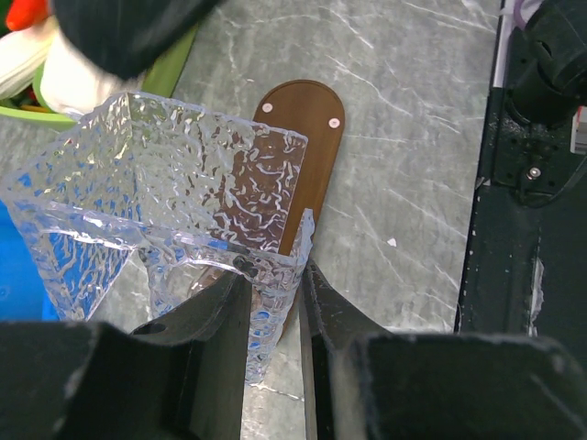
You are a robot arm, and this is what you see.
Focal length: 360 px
Give the depth of the spot at pixel (235, 208) relative to the camera.
1. 20.0 cm
2. 34.1 cm
3. 58.3 cm
-> 1
How far is the spot at pixel (497, 288) located from the spot at pixel (235, 208)?
1. 14.8 cm
2. 28.6 cm
-> 2
In this photo, does the spot at pixel (576, 196) lie less than 21 cm from the point the shot was taken from?
1. No
2. Yes
-> 1
